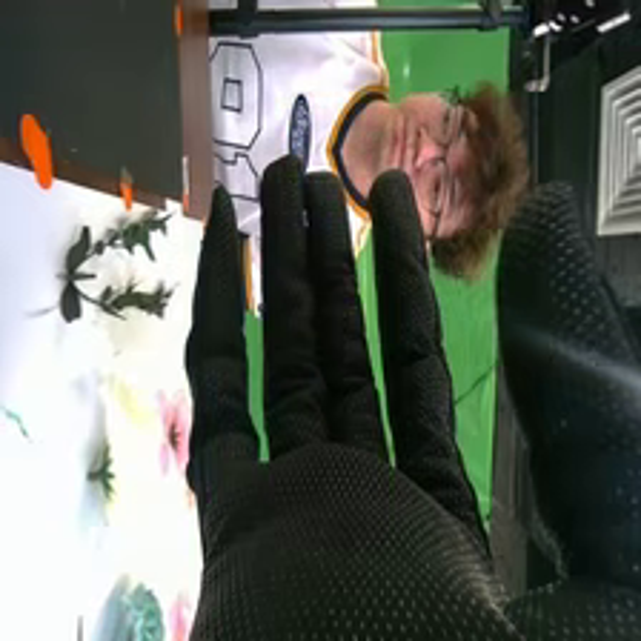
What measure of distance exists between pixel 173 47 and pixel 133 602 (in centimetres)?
31.7

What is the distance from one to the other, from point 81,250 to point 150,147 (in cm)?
11.6

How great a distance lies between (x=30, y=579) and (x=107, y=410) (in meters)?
0.073

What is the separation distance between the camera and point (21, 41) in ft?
0.557

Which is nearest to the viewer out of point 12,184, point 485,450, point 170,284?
point 12,184

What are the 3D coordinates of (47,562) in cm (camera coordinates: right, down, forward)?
(-15.0, 7.5, 17.4)

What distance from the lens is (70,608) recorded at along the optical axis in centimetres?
18.8

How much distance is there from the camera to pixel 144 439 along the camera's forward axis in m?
0.274

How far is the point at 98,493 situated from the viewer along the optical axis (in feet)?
0.707

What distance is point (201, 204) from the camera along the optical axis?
1.466 ft

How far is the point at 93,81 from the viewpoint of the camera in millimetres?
224

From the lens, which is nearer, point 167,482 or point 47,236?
point 47,236

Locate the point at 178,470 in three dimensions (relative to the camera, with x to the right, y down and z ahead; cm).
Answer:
(-15.1, 9.0, 33.7)

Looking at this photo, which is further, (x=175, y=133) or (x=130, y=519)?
(x=175, y=133)

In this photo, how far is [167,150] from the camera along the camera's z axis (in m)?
0.340

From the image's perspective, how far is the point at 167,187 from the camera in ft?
1.105

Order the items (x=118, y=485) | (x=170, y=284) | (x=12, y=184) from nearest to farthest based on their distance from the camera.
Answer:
(x=12, y=184) < (x=118, y=485) < (x=170, y=284)

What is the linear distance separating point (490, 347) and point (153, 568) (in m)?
1.436

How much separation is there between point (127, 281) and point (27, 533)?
0.403 feet

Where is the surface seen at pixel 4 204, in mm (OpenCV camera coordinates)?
(-156, -31, 157)

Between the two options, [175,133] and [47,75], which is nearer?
[47,75]

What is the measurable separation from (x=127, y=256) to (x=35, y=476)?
0.386ft

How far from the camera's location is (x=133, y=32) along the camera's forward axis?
0.276m
